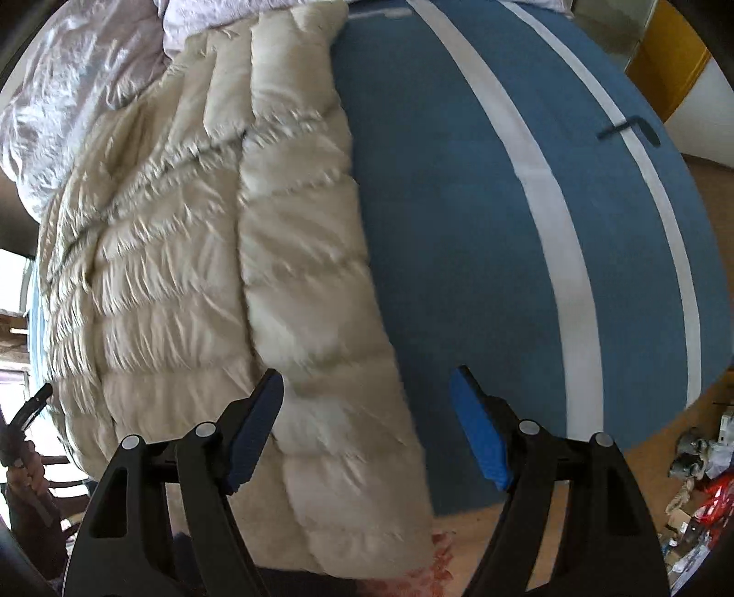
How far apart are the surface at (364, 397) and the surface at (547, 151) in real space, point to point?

7.5in.

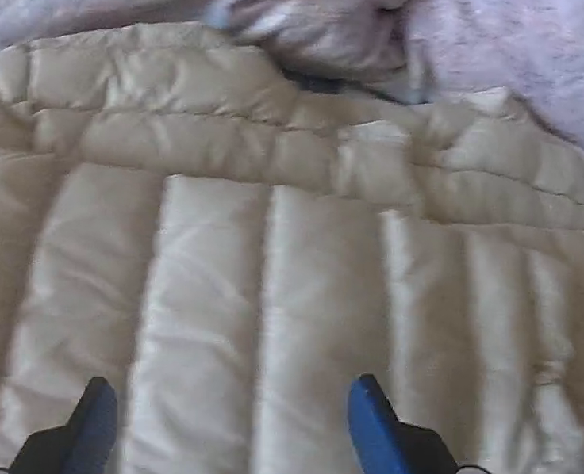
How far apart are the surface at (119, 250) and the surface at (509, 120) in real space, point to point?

11.0in.

